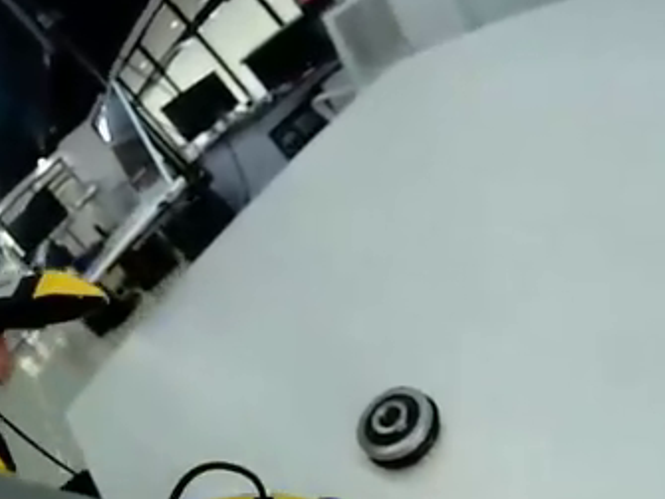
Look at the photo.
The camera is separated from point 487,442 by 0.178 meters.
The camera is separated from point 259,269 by 0.503 meters.
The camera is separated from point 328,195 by 0.568 meters.
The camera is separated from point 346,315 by 0.327 meters.
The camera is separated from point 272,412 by 0.281 meters.
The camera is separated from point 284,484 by 0.220 meters.
